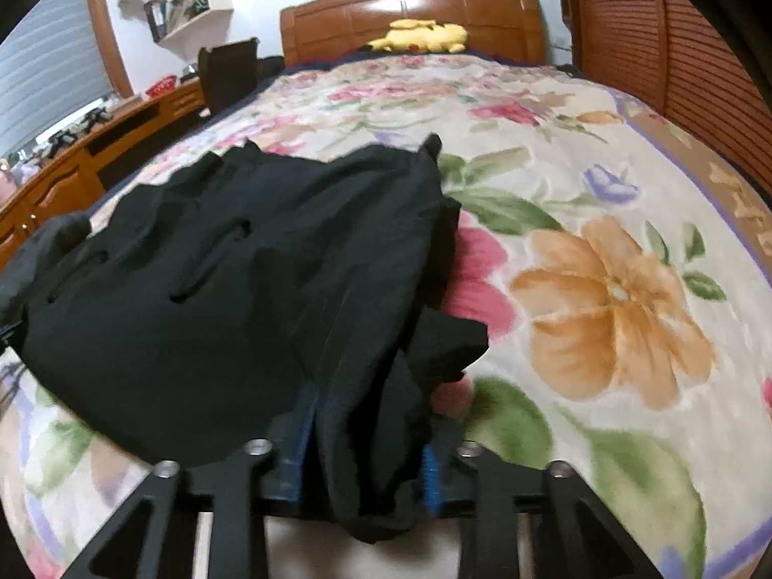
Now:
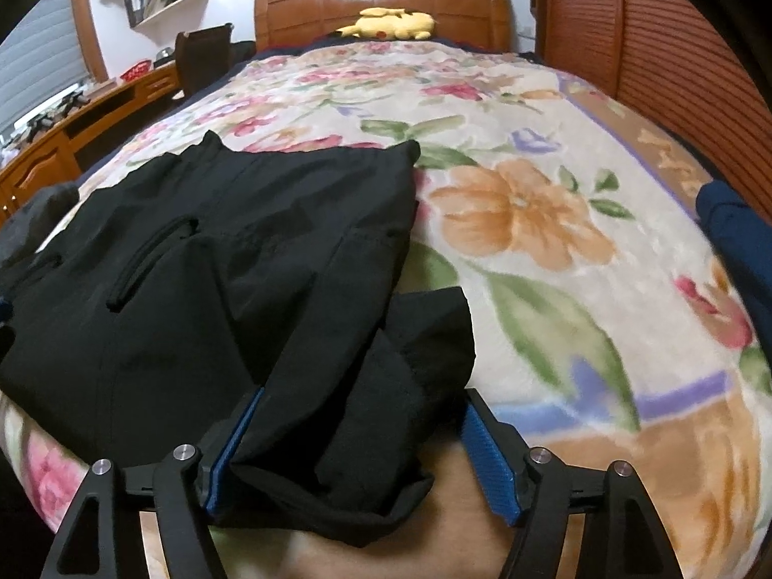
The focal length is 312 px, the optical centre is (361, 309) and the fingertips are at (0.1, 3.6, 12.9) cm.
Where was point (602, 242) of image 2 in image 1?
[702, 344]
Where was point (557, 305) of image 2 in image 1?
[661, 474]
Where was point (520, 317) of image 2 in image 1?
[623, 508]
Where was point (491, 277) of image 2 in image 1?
[594, 441]
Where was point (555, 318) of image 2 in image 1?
[658, 498]
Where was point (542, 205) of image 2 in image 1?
[640, 292]
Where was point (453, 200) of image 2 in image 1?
[542, 294]
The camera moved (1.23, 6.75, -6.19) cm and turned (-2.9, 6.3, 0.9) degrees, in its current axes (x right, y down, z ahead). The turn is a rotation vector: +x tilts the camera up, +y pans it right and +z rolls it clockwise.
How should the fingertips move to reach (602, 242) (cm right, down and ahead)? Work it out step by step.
Match in image 1: (702, 344)
Lens distortion: too large to triangulate
Estimated depth ~ 18.9 cm
Right of the camera ~ 19.1 cm
Down from the camera ~ -5.3 cm
Offset = (right, down, depth) - fingertips = (19.1, -5.3, 18.9) - (0.1, 3.6, 12.9) = (19.0, -8.9, 6.0) cm
If I closed now, would that point be between the fingertips? no
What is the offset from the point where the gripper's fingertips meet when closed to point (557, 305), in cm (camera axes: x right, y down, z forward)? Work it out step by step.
Match in image 1: (661, 474)
Lens distortion: too large to triangulate
Estimated depth ~ 15.2 cm
Right of the camera ~ 11.2 cm
Down from the camera ~ -0.2 cm
Offset = (right, down, depth) - fingertips = (11.2, -0.2, 15.2) - (0.1, 3.6, 12.9) = (11.1, -3.8, 2.3) cm
If I closed now, would that point be between the fingertips? no
